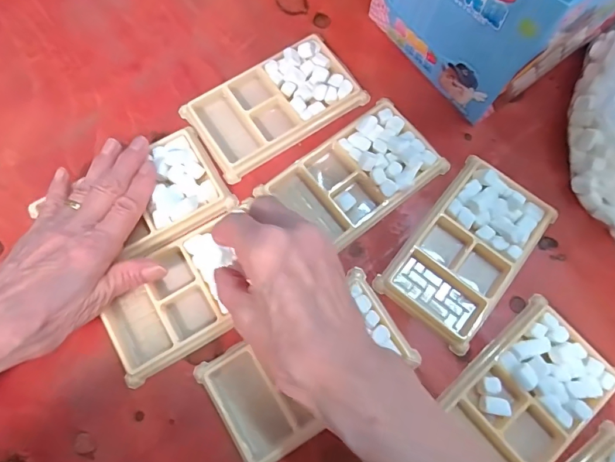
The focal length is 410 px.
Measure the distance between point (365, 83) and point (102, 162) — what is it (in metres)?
0.223

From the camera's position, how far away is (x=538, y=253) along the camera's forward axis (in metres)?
0.321

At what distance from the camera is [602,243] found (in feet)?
1.053

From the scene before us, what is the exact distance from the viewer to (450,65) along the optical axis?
32.5 cm

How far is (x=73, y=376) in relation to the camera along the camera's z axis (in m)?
0.287

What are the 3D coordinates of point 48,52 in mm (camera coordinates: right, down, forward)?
(-224, -154, 359)

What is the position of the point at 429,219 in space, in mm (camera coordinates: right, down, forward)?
(93, -9, 317)

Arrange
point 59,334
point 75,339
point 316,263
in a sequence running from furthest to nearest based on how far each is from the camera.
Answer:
point 75,339 > point 59,334 > point 316,263

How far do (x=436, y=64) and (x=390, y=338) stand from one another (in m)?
0.221

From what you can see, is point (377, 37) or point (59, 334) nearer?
point (59, 334)

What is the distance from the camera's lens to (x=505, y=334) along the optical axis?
0.966 feet

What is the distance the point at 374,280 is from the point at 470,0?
0.663 ft

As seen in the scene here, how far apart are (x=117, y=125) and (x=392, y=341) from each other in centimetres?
27.6

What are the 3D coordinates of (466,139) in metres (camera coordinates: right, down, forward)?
(0.133, -0.077, 0.346)

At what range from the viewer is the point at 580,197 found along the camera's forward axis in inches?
12.84

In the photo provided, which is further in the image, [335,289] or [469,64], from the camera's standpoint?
[469,64]

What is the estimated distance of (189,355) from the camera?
11.46 inches

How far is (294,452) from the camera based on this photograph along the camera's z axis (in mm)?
277

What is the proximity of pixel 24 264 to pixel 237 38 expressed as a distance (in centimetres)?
24.9

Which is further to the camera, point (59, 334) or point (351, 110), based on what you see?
point (351, 110)

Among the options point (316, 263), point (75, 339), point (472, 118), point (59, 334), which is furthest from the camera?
point (472, 118)

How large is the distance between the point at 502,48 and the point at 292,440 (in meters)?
0.295

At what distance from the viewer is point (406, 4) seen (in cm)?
32.5
